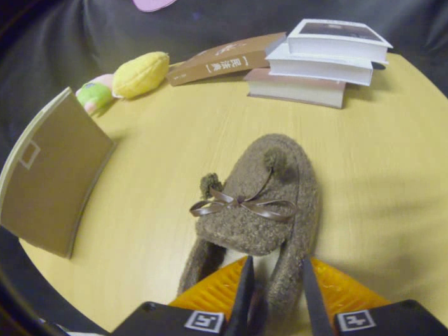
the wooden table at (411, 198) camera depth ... 152 mm
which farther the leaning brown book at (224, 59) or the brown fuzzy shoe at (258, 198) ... The leaning brown book
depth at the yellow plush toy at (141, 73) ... 455 mm
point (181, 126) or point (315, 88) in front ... Point (315, 88)
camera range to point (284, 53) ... 298 mm
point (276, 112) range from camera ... 302 mm
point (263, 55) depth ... 317 mm
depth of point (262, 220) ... 145 mm
